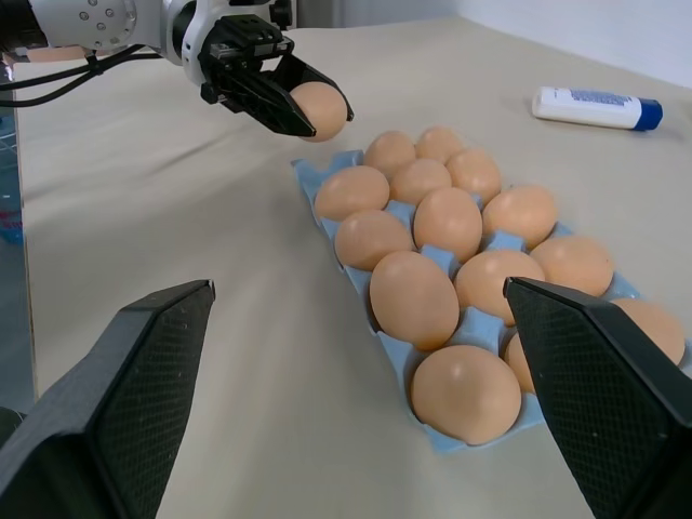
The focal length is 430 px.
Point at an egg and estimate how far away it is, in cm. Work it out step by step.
Location: (414, 303)
Edge pixels: (371, 280), (458, 318)
Span in the image = √((458 - 371)² + (318 - 280)²) = 95 px
True span ≈ 4.7 cm
Distance = focal length · true span / span in the image = 430 · 4.7 / 95 = 21.3 cm
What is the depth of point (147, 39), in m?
0.326
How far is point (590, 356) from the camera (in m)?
0.070
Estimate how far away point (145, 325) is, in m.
0.071
